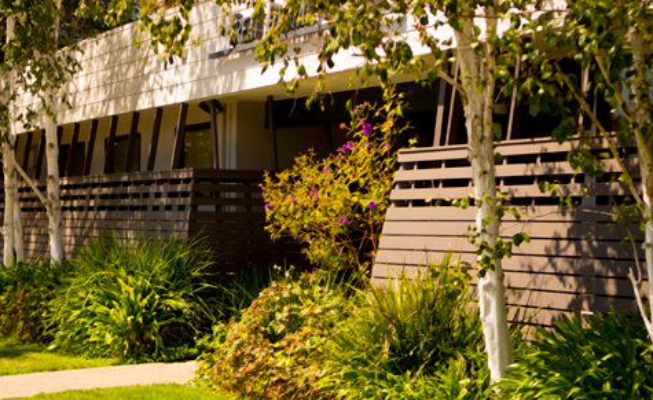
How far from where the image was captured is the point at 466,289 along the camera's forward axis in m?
7.37

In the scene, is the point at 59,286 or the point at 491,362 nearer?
the point at 491,362

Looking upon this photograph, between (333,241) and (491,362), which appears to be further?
(333,241)

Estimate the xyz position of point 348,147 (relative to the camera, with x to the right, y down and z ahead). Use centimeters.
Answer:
(29, -70, 1163)

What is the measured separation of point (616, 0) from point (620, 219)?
163 cm

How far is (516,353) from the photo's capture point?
7.26m

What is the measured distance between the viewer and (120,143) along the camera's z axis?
2069 cm

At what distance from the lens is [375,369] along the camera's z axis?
763 centimetres

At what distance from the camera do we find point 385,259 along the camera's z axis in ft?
32.2

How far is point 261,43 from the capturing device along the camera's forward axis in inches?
255

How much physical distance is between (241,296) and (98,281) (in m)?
2.08

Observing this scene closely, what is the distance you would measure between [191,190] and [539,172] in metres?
7.03

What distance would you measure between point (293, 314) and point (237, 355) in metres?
0.76

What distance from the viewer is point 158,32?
6.92m

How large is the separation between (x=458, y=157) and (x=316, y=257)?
9.54ft

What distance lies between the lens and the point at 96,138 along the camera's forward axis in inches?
847

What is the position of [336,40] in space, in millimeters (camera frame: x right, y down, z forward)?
(65, -1075, 5856)

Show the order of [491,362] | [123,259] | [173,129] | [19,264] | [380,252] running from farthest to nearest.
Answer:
[173,129]
[19,264]
[123,259]
[380,252]
[491,362]

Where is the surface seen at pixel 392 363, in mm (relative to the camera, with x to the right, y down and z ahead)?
(586, 1454, 7657)

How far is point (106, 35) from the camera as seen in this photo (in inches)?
713

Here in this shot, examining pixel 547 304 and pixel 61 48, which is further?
pixel 61 48

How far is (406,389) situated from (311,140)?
34.7 feet

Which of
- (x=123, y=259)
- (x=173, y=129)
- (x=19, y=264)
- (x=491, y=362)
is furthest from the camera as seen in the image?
(x=173, y=129)
